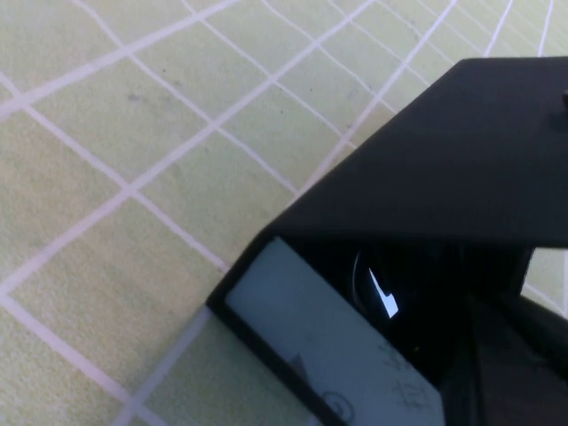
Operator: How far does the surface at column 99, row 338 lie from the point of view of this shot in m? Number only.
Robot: 0.126
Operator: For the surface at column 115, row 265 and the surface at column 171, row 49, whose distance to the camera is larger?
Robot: surface at column 171, row 49
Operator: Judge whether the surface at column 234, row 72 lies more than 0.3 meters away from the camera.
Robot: No.
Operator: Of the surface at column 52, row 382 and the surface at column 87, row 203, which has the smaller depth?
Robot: surface at column 52, row 382
